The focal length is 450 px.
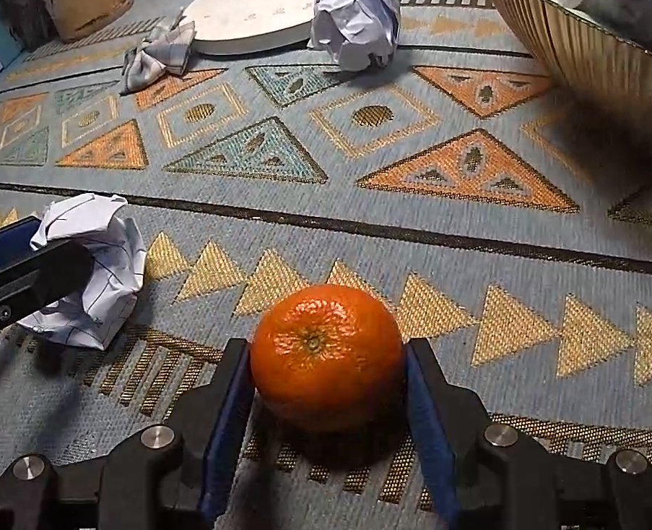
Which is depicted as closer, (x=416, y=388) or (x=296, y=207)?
(x=416, y=388)

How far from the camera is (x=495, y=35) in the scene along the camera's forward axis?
0.219 metres

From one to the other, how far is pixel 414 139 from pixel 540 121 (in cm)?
5.9

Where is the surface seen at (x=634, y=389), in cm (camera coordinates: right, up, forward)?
(9.2, -3.9, 10.6)

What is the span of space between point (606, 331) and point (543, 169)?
0.072m

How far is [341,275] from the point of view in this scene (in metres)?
0.153

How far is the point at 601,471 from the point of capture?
0.226ft

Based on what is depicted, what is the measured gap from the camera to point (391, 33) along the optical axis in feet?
0.646

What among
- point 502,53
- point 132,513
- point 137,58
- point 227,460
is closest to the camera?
point 132,513

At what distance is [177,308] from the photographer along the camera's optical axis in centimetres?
16.0

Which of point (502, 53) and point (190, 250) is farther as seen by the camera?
point (502, 53)

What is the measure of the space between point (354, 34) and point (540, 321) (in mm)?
151

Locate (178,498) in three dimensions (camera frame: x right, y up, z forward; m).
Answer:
(-0.026, -0.042, 0.069)

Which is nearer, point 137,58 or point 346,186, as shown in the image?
point 346,186

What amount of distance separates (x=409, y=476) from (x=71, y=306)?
12.9 centimetres

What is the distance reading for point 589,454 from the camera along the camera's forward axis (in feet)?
0.331

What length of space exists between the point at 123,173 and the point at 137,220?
0.042 meters

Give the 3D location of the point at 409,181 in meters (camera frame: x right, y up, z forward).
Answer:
(0.033, 0.033, 0.170)

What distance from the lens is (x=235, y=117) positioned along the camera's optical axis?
22.1cm

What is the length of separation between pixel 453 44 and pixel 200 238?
0.173 meters

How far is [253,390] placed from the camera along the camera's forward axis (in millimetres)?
120

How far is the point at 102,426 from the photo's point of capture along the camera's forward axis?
0.137 meters

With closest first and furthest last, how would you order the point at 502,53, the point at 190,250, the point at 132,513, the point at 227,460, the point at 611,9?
1. the point at 132,513
2. the point at 227,460
3. the point at 611,9
4. the point at 190,250
5. the point at 502,53
